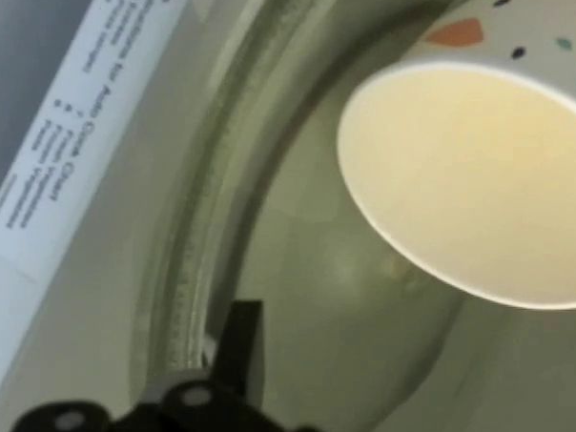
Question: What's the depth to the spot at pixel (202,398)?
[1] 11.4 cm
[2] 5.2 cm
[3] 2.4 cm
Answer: [1] 11.4 cm

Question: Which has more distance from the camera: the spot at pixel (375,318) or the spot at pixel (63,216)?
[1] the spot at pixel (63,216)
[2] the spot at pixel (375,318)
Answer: [2] the spot at pixel (375,318)

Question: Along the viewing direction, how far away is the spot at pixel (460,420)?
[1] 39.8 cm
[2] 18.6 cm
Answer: [1] 39.8 cm

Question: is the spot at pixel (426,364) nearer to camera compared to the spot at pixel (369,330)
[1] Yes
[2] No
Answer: [2] No

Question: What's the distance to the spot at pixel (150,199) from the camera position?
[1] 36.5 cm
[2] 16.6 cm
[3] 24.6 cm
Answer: [2] 16.6 cm

